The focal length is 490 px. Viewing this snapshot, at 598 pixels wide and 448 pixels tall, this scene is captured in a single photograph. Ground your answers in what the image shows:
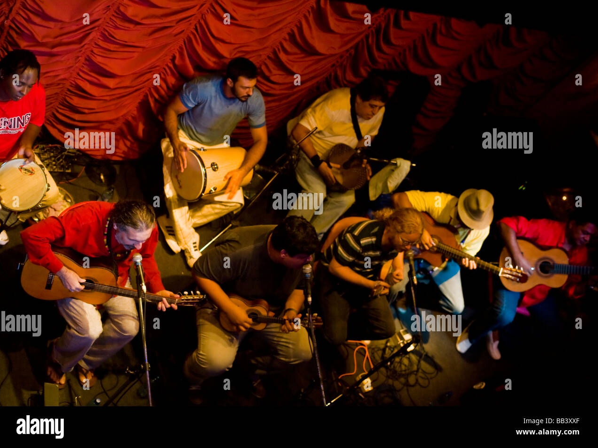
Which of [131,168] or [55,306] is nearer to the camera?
[55,306]

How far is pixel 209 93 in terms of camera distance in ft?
12.9

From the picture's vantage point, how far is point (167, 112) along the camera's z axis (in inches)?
156

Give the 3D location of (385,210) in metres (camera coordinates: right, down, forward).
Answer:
(0.72, -0.12, 4.09)

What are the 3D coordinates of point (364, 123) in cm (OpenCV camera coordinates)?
(61, -94, 454)

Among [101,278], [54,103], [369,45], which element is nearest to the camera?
[101,278]

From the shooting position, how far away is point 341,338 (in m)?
4.02

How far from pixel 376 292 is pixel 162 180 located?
85.3 inches

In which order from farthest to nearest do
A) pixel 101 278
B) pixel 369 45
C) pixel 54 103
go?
pixel 369 45
pixel 54 103
pixel 101 278

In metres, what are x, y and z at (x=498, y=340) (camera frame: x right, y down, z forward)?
(2.02, 1.18, 4.96)

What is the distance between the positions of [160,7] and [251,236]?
1824 millimetres

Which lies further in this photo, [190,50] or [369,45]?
[369,45]

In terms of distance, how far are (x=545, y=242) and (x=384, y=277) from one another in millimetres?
1851

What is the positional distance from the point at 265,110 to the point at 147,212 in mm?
2139

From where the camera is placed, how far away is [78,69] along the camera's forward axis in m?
3.67

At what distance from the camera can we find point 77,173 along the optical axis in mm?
4277

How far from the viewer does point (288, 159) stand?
438 cm

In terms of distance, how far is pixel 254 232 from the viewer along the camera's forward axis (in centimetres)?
341

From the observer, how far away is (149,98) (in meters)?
4.11

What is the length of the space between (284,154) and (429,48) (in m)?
1.85

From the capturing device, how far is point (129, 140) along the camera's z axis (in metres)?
4.34

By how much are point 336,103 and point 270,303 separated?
6.41ft

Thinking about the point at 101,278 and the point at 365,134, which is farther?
the point at 365,134
